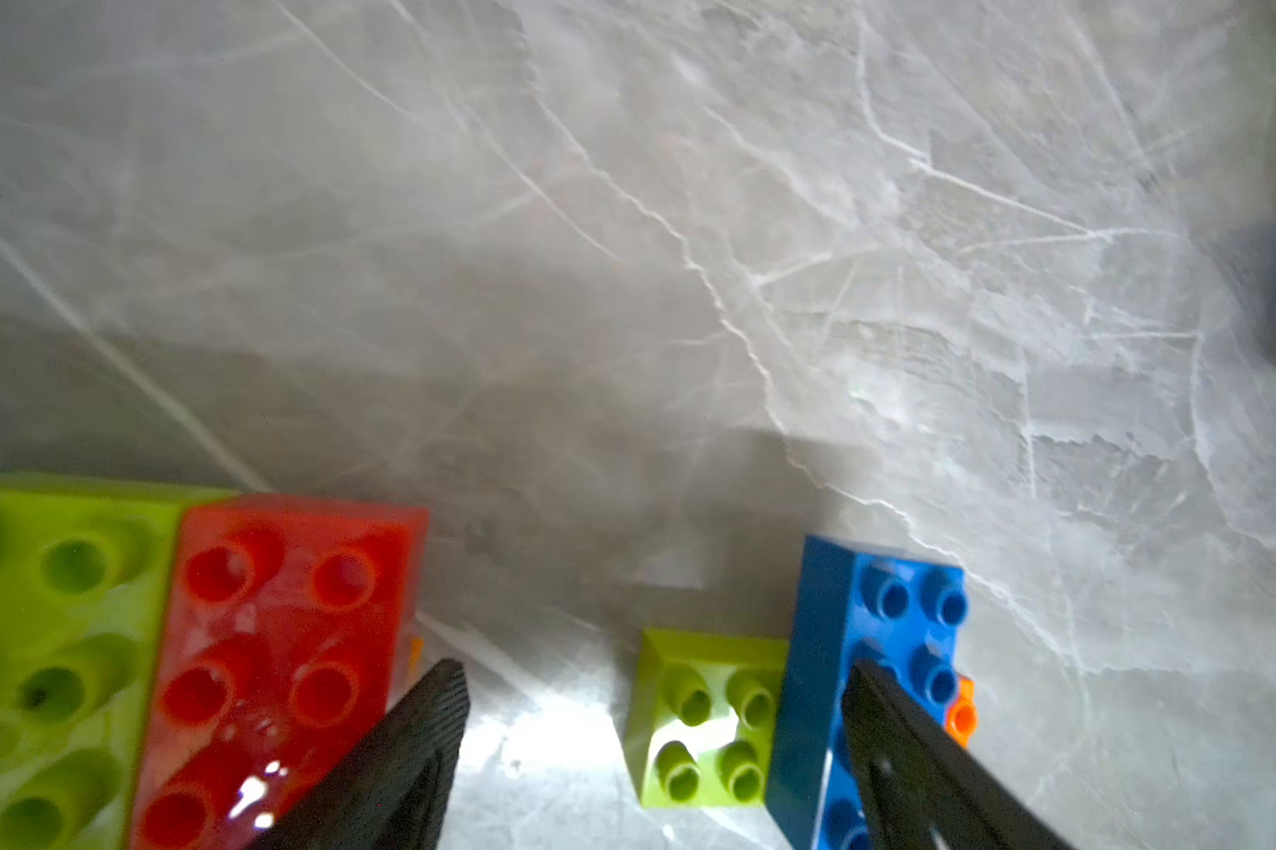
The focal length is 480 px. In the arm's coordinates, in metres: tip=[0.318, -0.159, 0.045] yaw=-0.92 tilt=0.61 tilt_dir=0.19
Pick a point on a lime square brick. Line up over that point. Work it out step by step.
Lime square brick: pixel (707, 683)
Going straight down, the gripper lands at: (617, 629)
Error right in the image ≈ 0.018 m
Error up in the image ≈ -0.008 m
Image right, in the arm's axes = (cos(yaw), sin(yaw)) = (cos(-0.92), sin(-0.92)) = (0.606, -0.796)
Image up, in the arm's axes = (-sin(yaw), cos(yaw)) = (0.796, 0.606)
Move = error right × image right + error up × image up = 0.018 × (0.606, -0.796) + (-0.008) × (0.796, 0.606) = (0.005, -0.019) m
Goal = tip + move = (0.318, -0.159) + (0.005, -0.019) = (0.323, -0.178) m
Distance to move = √(0.005² + (-0.019)²) = 0.01965 m
Lined up before moving (within 0.02 m)? 0.01965 < 0.02, so yes
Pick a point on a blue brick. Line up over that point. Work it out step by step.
Blue brick: pixel (881, 606)
Going straight down, the gripper lands at: (617, 629)
Error right in the image ≈ 0.047 m
Error up in the image ≈ 0.013 m
Image right, in the arm's axes = (cos(yaw), sin(yaw)) = (cos(-0.92), sin(-0.92)) = (0.606, -0.796)
Image up, in the arm's axes = (-sin(yaw), cos(yaw)) = (0.796, 0.606)
Move = error right × image right + error up × image up = 0.047 × (0.606, -0.796) + 0.013 × (0.796, 0.606) = (0.039, -0.030) m
Goal = tip + move = (0.318, -0.159) + (0.039, -0.030) = (0.357, -0.189) m
Distance to move = √(0.039² + (-0.030)²) = 0.049 m
Lined up before moving (within 0.02 m)? 0.049 ≥ 0.02, so no
